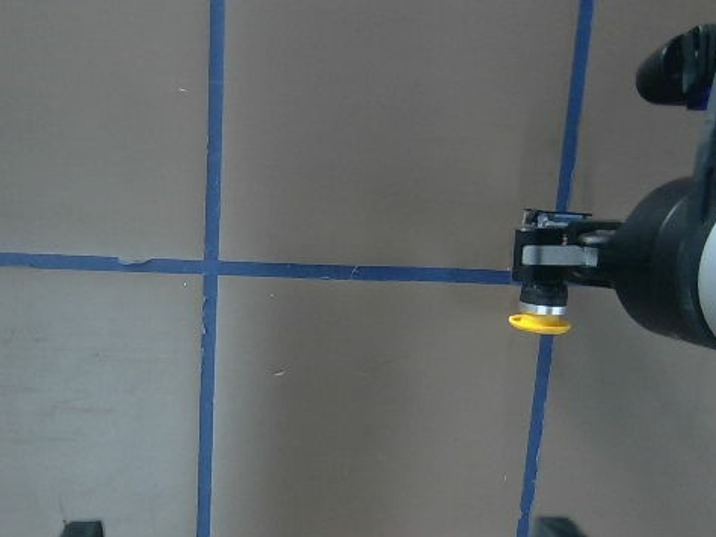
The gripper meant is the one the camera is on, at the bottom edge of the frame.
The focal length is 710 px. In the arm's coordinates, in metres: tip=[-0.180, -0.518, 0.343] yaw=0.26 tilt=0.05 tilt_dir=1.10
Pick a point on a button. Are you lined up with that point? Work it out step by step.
Button: at (541, 318)
Going straight down, the gripper lands at: (276, 333)
Offset right in the image ≈ 0.159 m
Offset up in the image ≈ 0.016 m
Image right, in the arm's axes = (cos(yaw), sin(yaw)) = (cos(0.26), sin(0.26)) = (0.966, 0.257)
Image up, in the arm's axes = (-sin(yaw), cos(yaw)) = (-0.257, 0.966)
Move = offset right × image right + offset up × image up = 0.159 × (0.966, 0.257) + 0.016 × (-0.257, 0.966) = (0.149, 0.056) m
Target = tip + move = (-0.180, -0.518) + (0.149, 0.056) = (-0.031, -0.462) m
Distance to move = √(0.149² + 0.056²) = 0.159 m
Lined up (within 0.02 m)? 0.159 ≥ 0.02, so no
